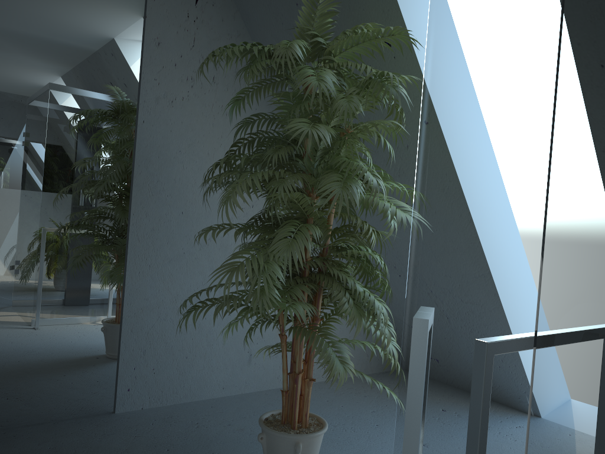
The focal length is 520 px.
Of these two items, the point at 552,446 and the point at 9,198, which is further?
the point at 9,198

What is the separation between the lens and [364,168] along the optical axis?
5.71 ft

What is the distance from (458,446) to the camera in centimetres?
46

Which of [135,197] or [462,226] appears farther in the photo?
[135,197]

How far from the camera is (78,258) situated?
2613 mm

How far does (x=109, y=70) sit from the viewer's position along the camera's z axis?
2.65m

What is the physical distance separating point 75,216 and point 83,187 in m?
0.15

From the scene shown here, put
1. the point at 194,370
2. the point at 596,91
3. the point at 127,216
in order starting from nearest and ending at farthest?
the point at 596,91 → the point at 127,216 → the point at 194,370

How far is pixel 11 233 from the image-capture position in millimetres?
2428

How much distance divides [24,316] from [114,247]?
0.52 m

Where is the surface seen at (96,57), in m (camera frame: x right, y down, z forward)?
(-1.03, -0.84, 2.61)

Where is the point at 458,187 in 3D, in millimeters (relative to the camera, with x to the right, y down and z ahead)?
(139, -36, 466)

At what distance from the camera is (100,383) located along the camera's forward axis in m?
2.71

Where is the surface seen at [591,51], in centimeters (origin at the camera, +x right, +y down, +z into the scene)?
(24, -15, 44)

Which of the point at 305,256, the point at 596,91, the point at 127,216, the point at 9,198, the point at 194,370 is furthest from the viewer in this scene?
the point at 194,370

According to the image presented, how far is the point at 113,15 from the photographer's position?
2.65 meters

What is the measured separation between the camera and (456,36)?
1.54 feet

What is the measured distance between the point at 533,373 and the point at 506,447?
7 cm

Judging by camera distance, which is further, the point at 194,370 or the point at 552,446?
the point at 194,370

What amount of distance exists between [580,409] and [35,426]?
2.69 meters

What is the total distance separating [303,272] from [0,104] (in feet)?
5.20

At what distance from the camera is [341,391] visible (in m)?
3.43

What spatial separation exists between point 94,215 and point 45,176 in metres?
0.29
